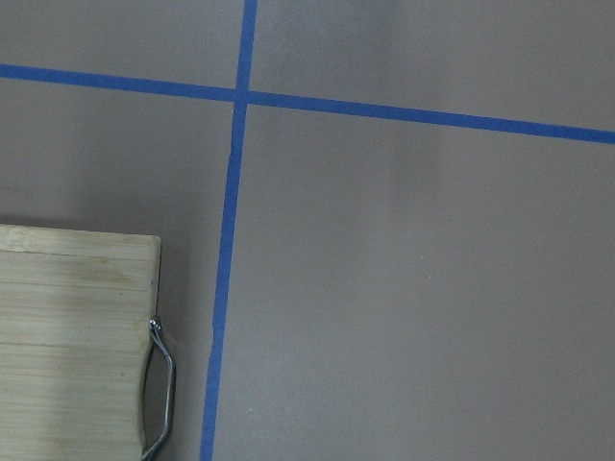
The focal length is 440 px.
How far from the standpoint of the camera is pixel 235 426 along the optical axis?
0.351 meters

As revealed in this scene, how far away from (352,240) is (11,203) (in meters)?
0.266

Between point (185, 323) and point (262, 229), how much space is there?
0.095m

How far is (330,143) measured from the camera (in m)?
0.356

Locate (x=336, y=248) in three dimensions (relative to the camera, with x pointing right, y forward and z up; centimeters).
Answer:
(2.3, 35.7, -1.5)

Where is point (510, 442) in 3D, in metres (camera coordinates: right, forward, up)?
(0.167, 0.365, -0.176)

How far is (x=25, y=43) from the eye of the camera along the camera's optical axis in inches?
13.42

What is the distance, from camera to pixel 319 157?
35.6 cm

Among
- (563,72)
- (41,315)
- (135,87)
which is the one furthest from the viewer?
(563,72)

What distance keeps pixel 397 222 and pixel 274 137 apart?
120 mm

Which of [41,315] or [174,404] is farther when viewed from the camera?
[174,404]

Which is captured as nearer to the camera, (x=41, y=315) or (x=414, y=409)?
(x=41, y=315)

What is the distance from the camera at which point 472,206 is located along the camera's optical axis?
0.363 m

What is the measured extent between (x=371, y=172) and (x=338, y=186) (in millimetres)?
29

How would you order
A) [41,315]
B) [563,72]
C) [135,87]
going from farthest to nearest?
[563,72] > [135,87] > [41,315]

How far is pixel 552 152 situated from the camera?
36.8cm

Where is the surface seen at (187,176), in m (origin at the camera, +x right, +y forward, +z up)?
(-0.095, 0.349, 0.042)

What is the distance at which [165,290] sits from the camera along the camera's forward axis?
34.8 centimetres

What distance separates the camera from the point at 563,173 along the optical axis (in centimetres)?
36.8

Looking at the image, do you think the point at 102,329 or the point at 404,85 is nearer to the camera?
the point at 102,329

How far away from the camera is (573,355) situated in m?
0.369

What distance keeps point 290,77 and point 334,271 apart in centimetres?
15.9

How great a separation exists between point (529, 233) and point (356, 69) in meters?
0.196
